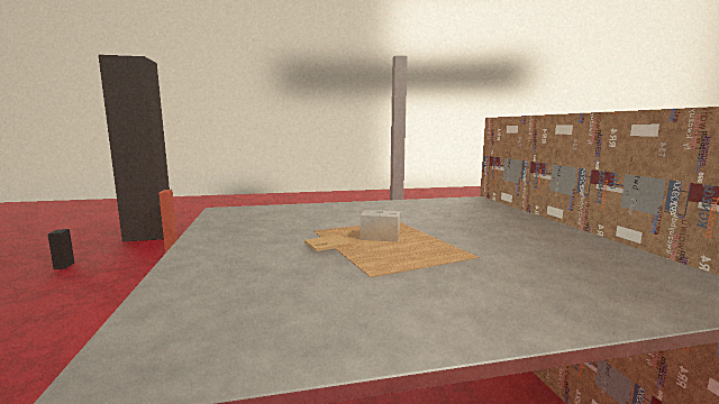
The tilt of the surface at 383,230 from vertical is 0°.
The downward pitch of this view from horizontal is 11°.
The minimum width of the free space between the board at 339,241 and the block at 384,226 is 0.043 m.
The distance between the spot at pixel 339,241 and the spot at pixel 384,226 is 0.136 m.
